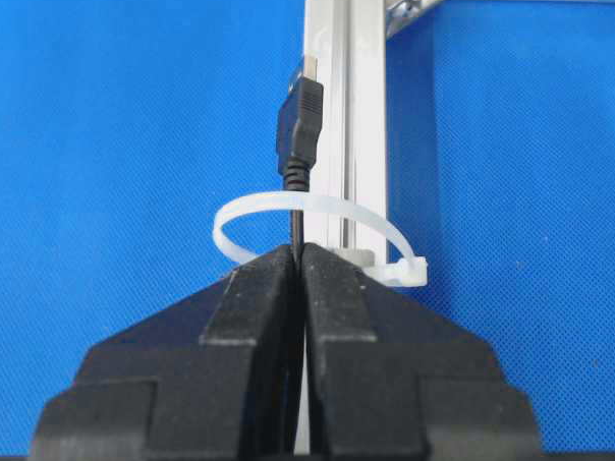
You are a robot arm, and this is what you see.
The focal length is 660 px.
1. How far is pixel column 375, row 207 from me, looking through this camera? Measure in cm.
20.7 centimeters
2. What's farther from the viewpoint: pixel column 373, row 131 or pixel column 458, row 330?
pixel column 373, row 131
3. Give the depth of pixel column 215, row 159 relative to the camera. Measure in cm.
24.9 centimeters
4. Tell me the distance from the viewpoint to pixel column 165, row 287. Measure in cm.
22.6 centimeters
